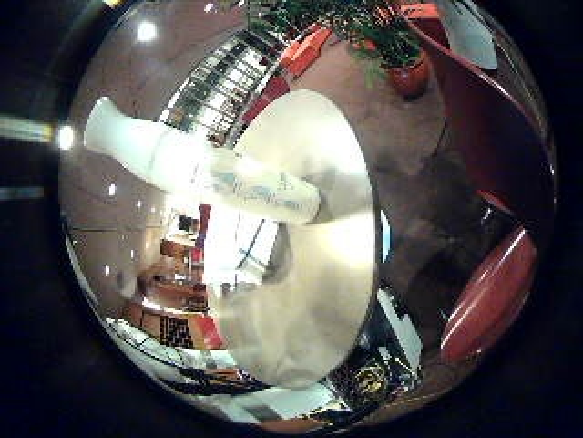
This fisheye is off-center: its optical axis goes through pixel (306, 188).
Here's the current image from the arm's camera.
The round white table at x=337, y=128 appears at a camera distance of 159 millimeters.
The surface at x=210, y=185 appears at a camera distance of 85 millimeters.
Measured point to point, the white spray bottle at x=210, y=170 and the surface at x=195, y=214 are 6066 millimeters apart.
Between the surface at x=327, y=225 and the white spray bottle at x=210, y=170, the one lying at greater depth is the surface at x=327, y=225.
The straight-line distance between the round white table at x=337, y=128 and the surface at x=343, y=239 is 125 millimeters.
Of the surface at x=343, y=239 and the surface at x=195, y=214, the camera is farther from the surface at x=195, y=214.
